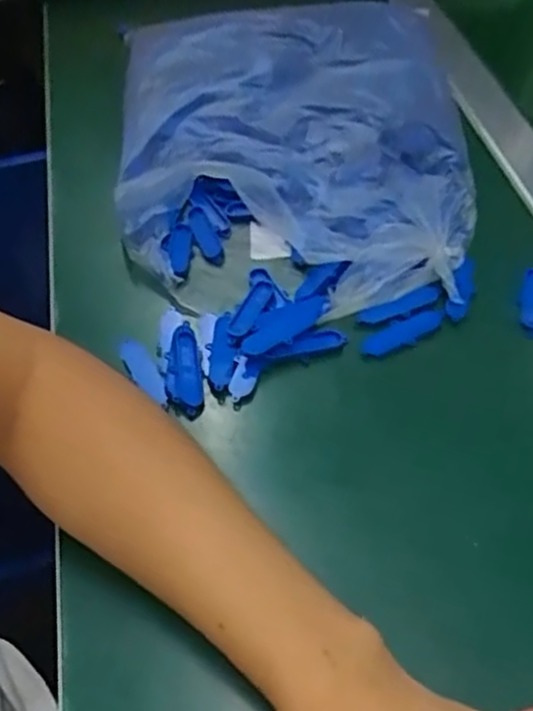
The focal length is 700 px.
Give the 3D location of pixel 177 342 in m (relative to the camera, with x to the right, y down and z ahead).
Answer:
(-0.055, -0.008, 0.430)

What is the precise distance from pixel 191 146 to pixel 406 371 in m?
0.235

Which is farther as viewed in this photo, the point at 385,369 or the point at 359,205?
the point at 359,205

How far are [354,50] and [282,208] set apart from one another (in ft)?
0.532

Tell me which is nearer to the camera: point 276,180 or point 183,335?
point 183,335

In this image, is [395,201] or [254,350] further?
[395,201]

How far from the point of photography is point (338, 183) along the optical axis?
19.81 inches

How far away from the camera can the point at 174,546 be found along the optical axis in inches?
11.53

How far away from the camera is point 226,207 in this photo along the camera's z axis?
0.505m

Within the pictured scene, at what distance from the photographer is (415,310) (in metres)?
0.444

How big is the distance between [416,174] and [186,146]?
170mm

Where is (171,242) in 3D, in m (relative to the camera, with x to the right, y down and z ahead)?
(-0.067, -0.080, 0.499)

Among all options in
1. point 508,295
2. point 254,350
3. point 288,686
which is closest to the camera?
point 288,686

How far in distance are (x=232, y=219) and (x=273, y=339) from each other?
0.389 ft

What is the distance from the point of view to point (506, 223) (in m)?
0.518

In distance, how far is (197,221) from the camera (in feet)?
1.669

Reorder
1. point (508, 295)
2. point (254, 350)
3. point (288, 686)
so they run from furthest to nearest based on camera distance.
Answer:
point (508, 295) → point (254, 350) → point (288, 686)

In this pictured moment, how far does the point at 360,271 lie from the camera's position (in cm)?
45.5

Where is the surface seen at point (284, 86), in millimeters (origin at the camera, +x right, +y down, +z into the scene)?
(14, -214, 572)

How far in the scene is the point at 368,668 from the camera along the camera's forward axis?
0.879 ft

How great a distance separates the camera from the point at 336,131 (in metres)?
0.521

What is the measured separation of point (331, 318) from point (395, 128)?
167mm

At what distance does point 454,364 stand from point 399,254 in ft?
0.256
